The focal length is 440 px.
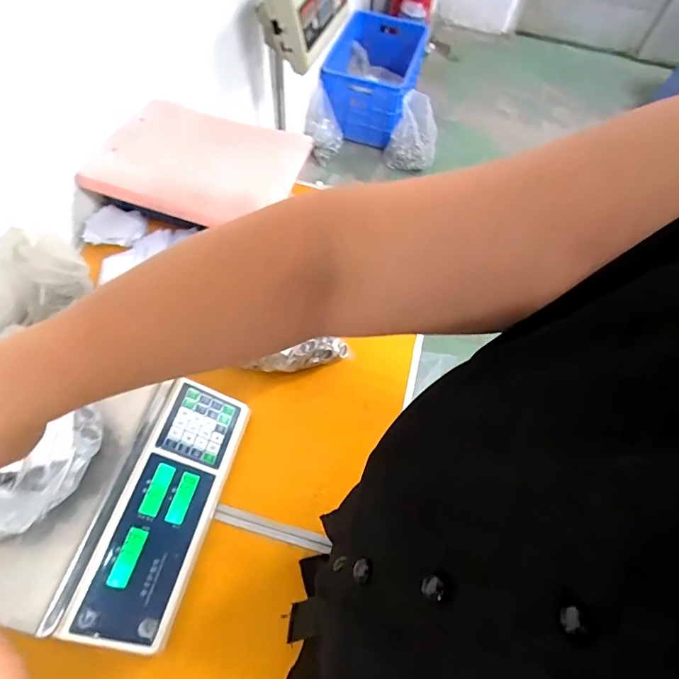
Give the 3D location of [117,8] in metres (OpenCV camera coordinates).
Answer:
(-0.778, -1.158, 1.528)

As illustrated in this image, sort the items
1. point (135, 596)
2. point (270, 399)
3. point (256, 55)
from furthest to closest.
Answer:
1. point (256, 55)
2. point (270, 399)
3. point (135, 596)

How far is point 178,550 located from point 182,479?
0.078 meters

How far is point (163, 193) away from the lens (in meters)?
0.669

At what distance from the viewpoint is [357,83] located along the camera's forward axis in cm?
168.6

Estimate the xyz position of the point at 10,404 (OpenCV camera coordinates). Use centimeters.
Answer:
(-17.8, 3.5, 23.7)

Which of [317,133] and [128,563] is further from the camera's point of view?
[317,133]

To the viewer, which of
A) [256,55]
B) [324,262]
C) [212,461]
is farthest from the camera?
[256,55]

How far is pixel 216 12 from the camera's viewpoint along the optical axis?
148.1cm

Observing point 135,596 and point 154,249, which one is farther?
point 154,249

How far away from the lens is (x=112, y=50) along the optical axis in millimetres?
1572

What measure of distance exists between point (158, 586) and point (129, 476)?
12.5 centimetres

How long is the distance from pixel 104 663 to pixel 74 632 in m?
0.082

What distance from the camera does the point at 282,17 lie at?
2.865ft

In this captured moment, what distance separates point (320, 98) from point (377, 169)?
1.307 ft

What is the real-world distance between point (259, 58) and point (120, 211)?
636 millimetres

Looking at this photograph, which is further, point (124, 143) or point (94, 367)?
point (124, 143)

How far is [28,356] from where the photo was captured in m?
0.227

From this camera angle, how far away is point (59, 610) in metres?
0.428

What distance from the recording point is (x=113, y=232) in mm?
731

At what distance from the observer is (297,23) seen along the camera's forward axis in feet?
2.850

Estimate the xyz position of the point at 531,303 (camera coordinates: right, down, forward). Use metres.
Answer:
(0.085, -0.016, 0.194)

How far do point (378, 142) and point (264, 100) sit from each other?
2.521ft
